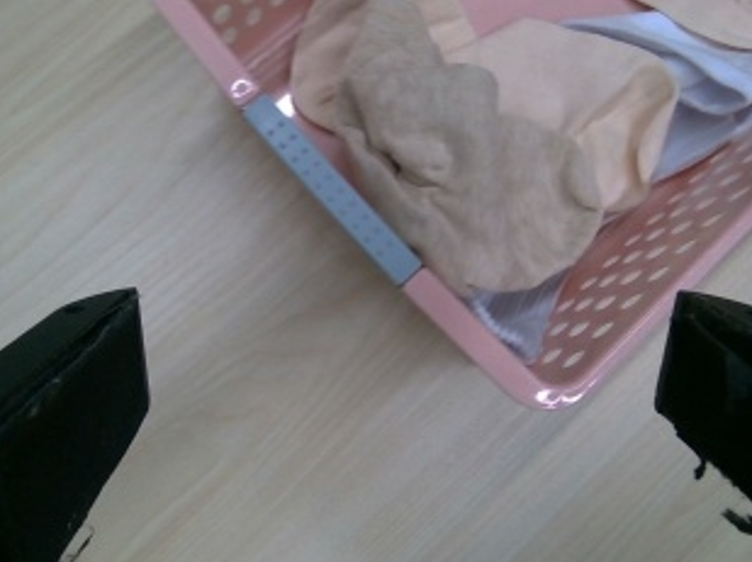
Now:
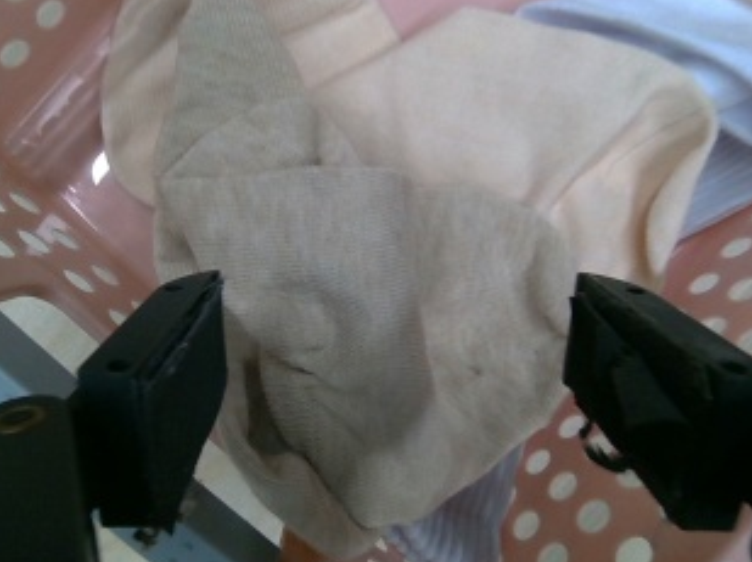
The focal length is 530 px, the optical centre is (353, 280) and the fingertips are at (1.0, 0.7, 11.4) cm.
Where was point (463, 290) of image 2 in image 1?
[520, 176]
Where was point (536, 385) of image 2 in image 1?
[566, 243]
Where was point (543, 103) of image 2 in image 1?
[572, 72]
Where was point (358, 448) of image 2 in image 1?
[461, 234]
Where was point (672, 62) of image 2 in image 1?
[654, 54]
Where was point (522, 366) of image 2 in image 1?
[556, 231]
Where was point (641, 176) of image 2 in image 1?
[634, 125]
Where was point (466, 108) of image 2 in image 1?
[523, 74]
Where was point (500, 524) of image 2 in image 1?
[543, 330]
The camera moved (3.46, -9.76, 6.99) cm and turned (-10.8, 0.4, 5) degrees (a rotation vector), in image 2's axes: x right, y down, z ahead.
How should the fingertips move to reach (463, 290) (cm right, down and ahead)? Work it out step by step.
Same point in image 1: (520, 176)
Lens distortion: small
Without the rotation = (520, 176) rotated by (10.8, -0.4, -5) degrees = (511, 52)
Shift in y = 52 - 290 = -238 px
Pixels from centre = 52 - 280 = -228 px
Depth = (focal length * move down - pixels from centre * move ahead) / shift = (530 * (-9.76) - (-228) * 6.99) / (-238) = (-5172.8 - (-1593.72)) / (-238) = -3579.08 / (-238) = 15.0 cm
Right of the camera = (x - centre x) * depth / focal length = (463 - 353) * 15.0 / 530 = 3.1 cm
Down from the camera = (y - centre y) * depth / focal length = (290 - 280) * 15.0 / 530 = 0.3 cm
From the fingertips = (right, down, depth) - fingertips = (3.1, 0.3, 15.0) - (1.0, 0.7, 11.4) = (2.1, -0.4, 3.6) cm
Is that point where the fingertips would close? no
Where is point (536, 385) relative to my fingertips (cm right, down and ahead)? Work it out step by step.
Same point in image 1: (566, 243)
Lens distortion: small
Without the rotation = (566, 243) rotated by (10.8, -0.4, -5) degrees = (560, 121)
Shift in y = 121 - 385 = -264 px
Pixels from centre = 121 - 280 = -159 px
Depth = (focal length * move down - pixels from centre * move ahead) / shift = (530 * (-9.76) - (-159) * 6.99) / (-264) = (-5172.8 - (-1111.41)) / (-264) = -4061.39 / (-264) = 15.4 cm
Right of the camera = (x - centre x) * depth / focal length = (536 - 353) * 15.4 / 530 = 5.3 cm
Down from the camera = (y - centre y) * depth / focal length = (385 - 280) * 15.4 / 530 = 3.1 cm
From the fingertips = (right, down, depth) - fingertips = (5.3, 3.1, 15.4) - (1.0, 0.7, 11.4) = (4.3, 2.4, 4.0) cm
Is that point where the fingertips would close? no
